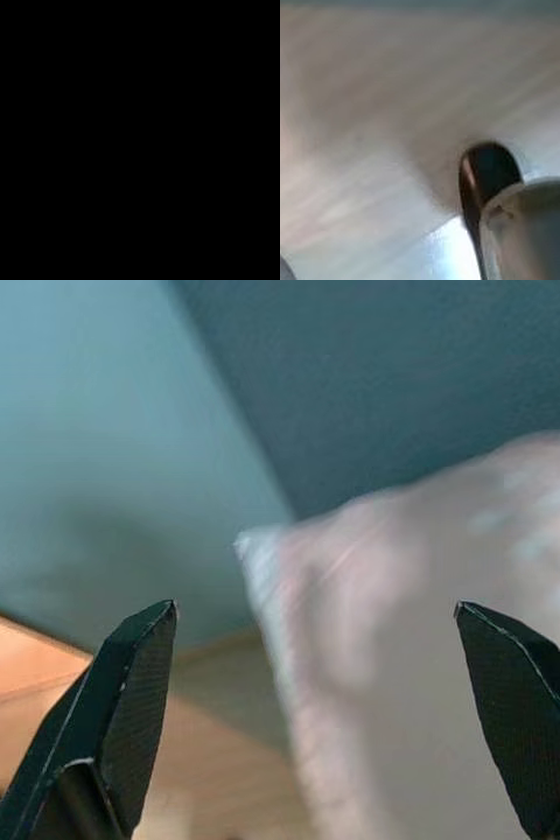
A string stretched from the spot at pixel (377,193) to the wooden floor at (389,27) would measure 0.180 metres.
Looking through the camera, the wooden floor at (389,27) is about 0.623 metres away.
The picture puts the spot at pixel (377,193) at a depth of 0.642 metres.
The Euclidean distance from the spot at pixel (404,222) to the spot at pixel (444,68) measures 0.173 metres.
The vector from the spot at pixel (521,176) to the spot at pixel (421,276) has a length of 0.157 metres.
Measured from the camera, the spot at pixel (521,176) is 0.624 metres away.
